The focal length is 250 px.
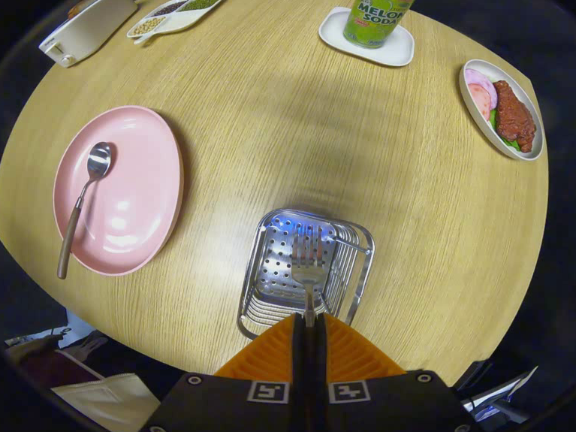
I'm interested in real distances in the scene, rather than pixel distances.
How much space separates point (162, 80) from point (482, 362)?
0.686 metres

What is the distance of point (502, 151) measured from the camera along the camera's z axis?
23.2 centimetres

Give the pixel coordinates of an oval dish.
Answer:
[513,119]

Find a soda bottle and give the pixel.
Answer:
(383, 4)

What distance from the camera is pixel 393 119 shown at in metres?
0.247

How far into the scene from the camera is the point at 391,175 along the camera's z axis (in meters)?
0.247

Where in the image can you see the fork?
[309, 267]

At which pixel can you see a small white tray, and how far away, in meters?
(402, 53), 0.240 meters

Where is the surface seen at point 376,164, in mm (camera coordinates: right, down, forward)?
(94, -64, 247)

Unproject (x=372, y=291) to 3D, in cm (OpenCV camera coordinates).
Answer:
(9.0, 9.4, 24.3)

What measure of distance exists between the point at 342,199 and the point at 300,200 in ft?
0.141

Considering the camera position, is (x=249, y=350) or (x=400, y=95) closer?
(x=249, y=350)

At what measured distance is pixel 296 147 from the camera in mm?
246

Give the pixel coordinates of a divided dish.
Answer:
[176, 16]

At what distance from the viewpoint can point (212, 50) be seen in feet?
0.797

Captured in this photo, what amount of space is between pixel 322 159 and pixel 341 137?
3.6 centimetres

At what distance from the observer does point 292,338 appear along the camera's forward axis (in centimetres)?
10.9

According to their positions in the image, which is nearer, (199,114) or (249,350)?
(249,350)

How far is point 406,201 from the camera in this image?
24.6 cm

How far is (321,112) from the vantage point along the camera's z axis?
24.7 centimetres

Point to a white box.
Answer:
[87,27]

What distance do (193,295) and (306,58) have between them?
1.126 ft
